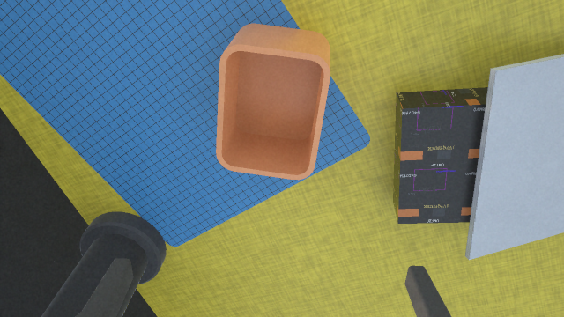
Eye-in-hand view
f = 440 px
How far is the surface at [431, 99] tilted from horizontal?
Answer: 90 deg
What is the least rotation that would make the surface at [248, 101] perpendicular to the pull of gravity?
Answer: 0 deg
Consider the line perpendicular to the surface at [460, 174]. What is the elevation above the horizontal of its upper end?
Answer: 90 deg
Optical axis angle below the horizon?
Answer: 60 deg
